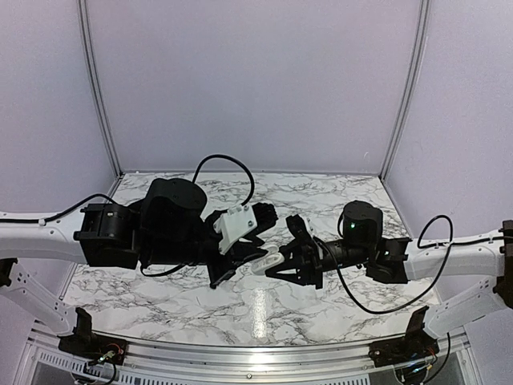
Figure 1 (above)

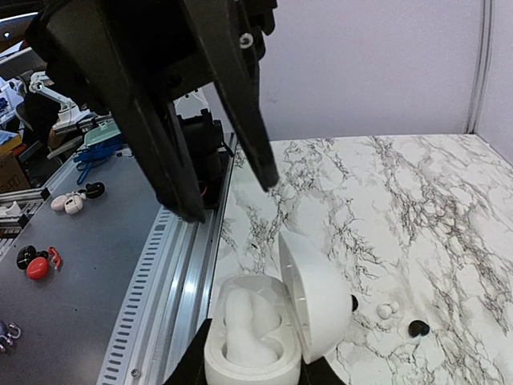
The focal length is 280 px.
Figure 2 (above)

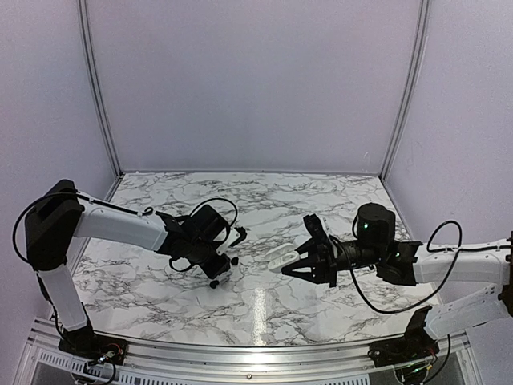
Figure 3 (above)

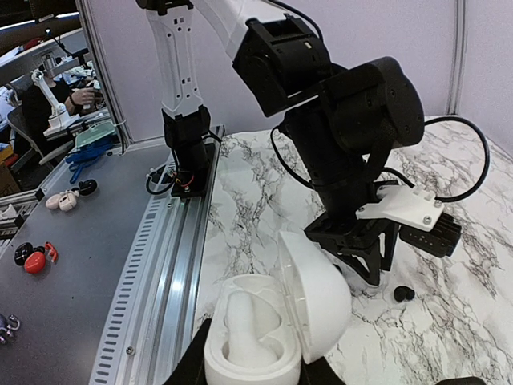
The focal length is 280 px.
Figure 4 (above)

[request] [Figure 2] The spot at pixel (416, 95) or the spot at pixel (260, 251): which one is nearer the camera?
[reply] The spot at pixel (260, 251)
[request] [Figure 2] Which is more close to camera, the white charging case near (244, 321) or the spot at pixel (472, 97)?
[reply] The white charging case near (244, 321)
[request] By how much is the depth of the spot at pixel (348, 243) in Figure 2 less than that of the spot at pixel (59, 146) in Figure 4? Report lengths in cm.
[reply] 78.1 cm
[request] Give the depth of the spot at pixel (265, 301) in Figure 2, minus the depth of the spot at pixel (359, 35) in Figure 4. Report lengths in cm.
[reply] -51.5 cm
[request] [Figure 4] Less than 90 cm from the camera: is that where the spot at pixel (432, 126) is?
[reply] Yes
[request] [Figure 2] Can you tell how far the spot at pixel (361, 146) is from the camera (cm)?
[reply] Roughly 60.9 cm
